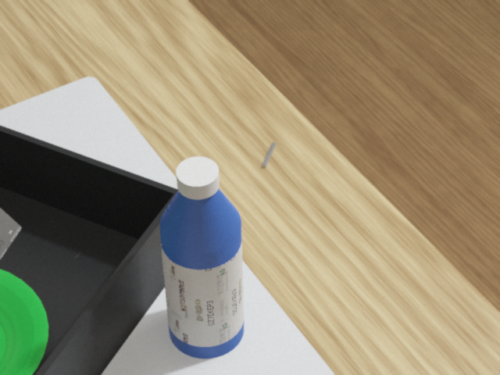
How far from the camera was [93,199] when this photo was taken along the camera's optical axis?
1.16m

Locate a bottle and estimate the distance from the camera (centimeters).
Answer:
(202, 263), 99.9 centimeters

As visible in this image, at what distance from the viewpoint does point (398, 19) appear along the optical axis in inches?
104.30

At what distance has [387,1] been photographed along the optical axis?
2691 millimetres

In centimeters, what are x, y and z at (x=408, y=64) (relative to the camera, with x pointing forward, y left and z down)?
(255.6, -29.1, -22.7)

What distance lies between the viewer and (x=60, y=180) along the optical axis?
1.16 metres

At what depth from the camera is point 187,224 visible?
98.5cm

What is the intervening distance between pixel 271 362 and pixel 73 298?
171 millimetres

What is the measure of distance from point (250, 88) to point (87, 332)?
0.37m

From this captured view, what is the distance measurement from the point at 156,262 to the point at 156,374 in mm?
90

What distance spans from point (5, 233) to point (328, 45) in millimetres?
1597

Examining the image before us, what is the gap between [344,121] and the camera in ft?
8.04

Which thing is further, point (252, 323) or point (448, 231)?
point (448, 231)

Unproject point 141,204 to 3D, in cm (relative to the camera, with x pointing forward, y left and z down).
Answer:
(112.9, 8.8, 1.4)

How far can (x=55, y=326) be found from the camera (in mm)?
1099

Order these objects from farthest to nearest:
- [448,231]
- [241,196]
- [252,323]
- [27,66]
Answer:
1. [448,231]
2. [27,66]
3. [241,196]
4. [252,323]

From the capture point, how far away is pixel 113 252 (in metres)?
1.15

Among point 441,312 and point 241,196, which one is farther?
point 241,196
